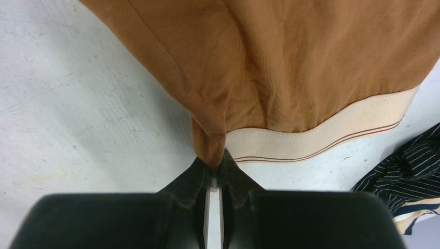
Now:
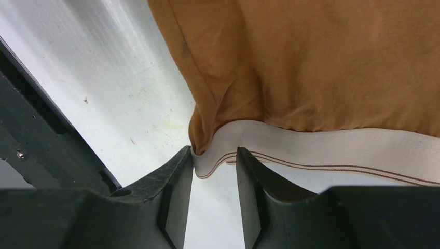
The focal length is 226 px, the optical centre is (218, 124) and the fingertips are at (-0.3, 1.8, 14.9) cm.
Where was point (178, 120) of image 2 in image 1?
[58, 169]
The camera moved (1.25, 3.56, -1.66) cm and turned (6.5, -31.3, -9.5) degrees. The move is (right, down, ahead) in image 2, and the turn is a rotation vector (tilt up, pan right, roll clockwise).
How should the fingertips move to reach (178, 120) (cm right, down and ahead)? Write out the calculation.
Match in image 1: (58, 169)
Lens distortion: small
Corrected for the turn = (58, 169) rotated by (-6.5, 31.3, 9.5) degrees = (194, 172)
Shift in y = 172 - 120 = 52 px
Pixels from centre = 172 - 124 = 48 px
Depth = (focal length * move down - pixels from centre * move ahead) / shift = (226 * 3.56 - 48 * (-1.66)) / 52 = (804.56 - (-79.68)) / 52 = 884.24 / 52 = 17.0 cm
Right of the camera = (x - centre x) * depth / focal length = (178 - 218) * 17.0 / 226 = -3.0 cm
Down from the camera = (y - centre y) * depth / focal length = (120 - 124) * 17.0 / 226 = -0.3 cm
From the fingertips = (right, down, depth) - fingertips = (-3.0, -0.3, 17.0) - (-0.3, 1.8, 14.9) = (-2.7, -2.1, 2.1) cm
If I closed now, would that point be between the fingertips? no
